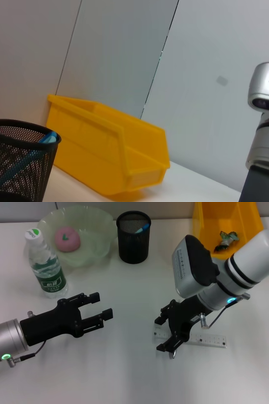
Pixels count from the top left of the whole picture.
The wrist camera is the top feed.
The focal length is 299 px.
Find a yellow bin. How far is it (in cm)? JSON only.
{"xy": [109, 152], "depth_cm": 46.9}
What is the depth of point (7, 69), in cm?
46.2
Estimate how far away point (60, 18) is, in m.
0.517
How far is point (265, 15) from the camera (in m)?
0.778
